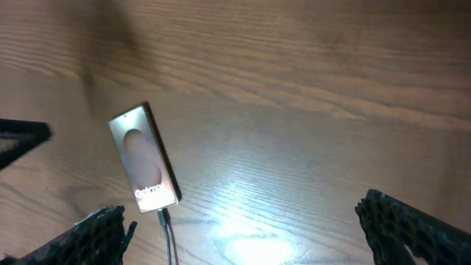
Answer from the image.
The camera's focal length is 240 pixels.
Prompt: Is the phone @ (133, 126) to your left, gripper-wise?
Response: yep

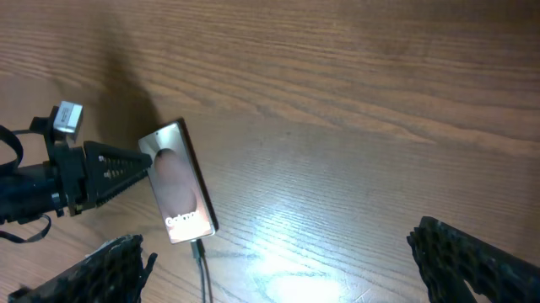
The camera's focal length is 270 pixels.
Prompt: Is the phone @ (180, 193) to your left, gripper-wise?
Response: yep

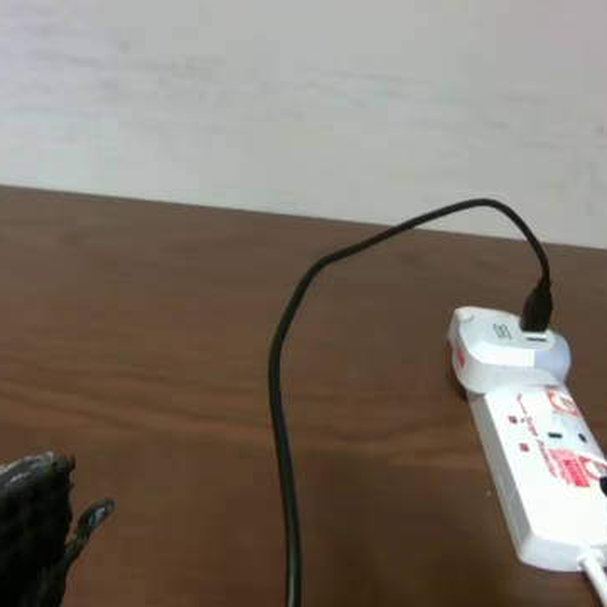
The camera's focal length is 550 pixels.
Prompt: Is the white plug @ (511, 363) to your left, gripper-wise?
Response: nope

